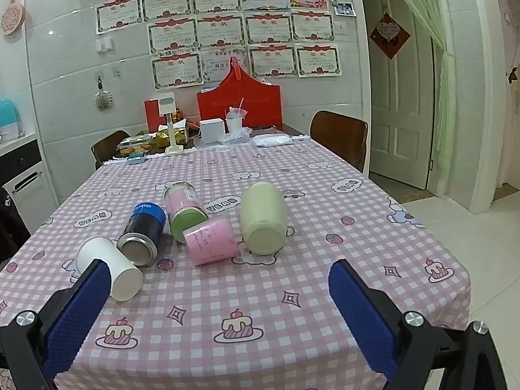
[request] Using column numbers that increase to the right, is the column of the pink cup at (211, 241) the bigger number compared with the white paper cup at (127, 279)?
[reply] yes
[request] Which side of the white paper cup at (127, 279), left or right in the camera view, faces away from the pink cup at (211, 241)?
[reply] left
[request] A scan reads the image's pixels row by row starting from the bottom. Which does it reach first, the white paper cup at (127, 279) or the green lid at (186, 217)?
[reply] the white paper cup
